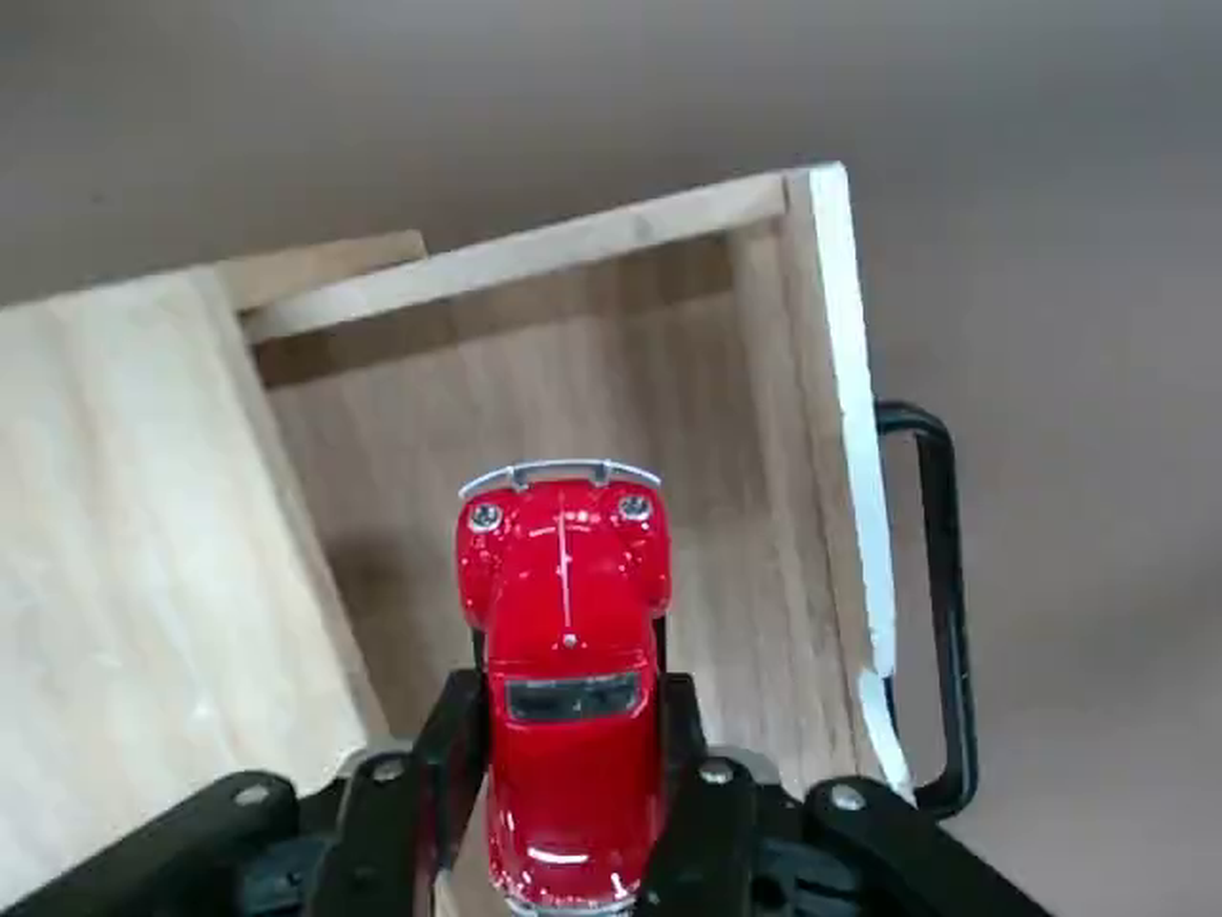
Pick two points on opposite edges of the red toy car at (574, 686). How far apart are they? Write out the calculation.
Actual size: about 3.2 cm
Endpoints: (489, 689), (657, 685)
Apparent size = sqrt((657 - 489)^2 + (689 - 685)^2) = 168 px
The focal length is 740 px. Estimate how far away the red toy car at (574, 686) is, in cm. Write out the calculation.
Depth = focal length * actual size / apparent size = 740 * 3.2 / 168 = 14.1 cm
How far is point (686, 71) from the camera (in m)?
0.323
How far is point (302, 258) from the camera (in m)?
0.217
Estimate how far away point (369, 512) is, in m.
0.257
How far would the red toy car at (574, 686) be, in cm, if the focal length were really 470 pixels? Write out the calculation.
Depth = focal length * actual size / apparent size = 470 * 3.2 / 168 = 9.0 cm
